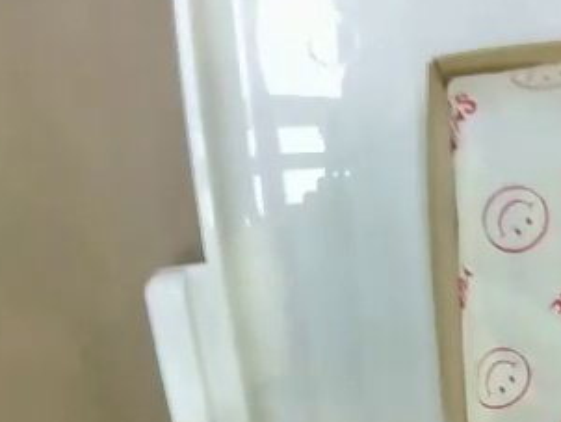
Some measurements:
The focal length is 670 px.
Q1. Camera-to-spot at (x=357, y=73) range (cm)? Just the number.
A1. 16.8

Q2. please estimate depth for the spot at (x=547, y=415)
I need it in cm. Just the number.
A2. 17.5

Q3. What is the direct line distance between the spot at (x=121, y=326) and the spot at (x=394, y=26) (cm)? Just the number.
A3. 11.1

